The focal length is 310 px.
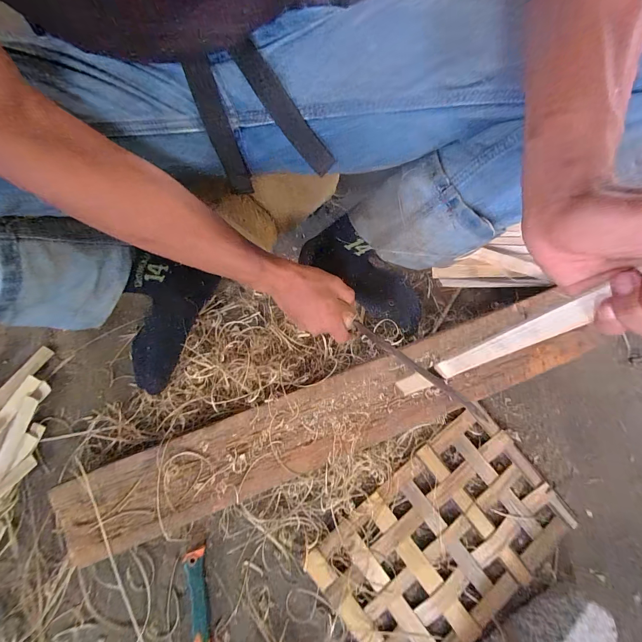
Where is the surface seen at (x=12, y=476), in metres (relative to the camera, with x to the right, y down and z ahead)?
(-0.455, 0.230, 0.457)

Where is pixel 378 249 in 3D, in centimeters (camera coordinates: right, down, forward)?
(7.6, -9.4, 41.2)

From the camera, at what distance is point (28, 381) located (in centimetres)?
48.3

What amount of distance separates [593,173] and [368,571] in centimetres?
51.7

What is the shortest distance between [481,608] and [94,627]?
1.741ft

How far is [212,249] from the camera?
12.15 inches

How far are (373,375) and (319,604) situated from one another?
32.2 cm

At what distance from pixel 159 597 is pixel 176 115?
0.601 meters

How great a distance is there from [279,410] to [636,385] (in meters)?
0.580

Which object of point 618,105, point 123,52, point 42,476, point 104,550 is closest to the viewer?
point 618,105

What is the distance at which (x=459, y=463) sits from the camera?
478mm

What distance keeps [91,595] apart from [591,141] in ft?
2.395

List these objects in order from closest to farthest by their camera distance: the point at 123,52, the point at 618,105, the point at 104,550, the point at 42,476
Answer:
the point at 618,105 → the point at 123,52 → the point at 104,550 → the point at 42,476

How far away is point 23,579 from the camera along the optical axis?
42.7 cm

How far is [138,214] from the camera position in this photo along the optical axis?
0.874 ft

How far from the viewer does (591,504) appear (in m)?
0.468

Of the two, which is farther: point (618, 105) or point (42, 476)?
point (42, 476)

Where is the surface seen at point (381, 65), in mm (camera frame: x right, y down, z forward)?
(55, -235, 285)

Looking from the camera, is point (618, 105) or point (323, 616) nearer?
point (618, 105)

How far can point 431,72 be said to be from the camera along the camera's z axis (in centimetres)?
27.8

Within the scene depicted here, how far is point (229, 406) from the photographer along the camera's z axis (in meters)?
0.475

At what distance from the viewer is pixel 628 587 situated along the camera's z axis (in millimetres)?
446

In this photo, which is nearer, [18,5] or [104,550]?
[18,5]
